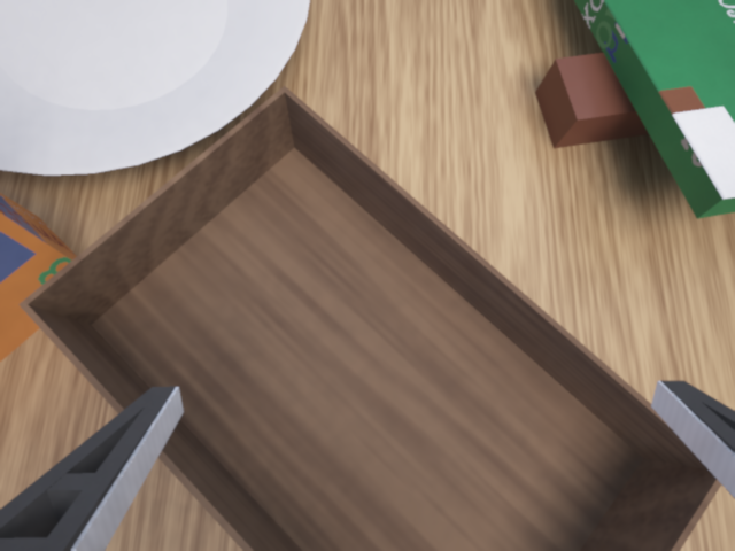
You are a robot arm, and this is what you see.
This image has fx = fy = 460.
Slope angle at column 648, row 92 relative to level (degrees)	90
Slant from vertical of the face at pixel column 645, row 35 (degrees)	82
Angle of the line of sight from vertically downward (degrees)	16
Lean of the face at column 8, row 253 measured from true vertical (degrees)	17
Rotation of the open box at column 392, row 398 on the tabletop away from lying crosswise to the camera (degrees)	43
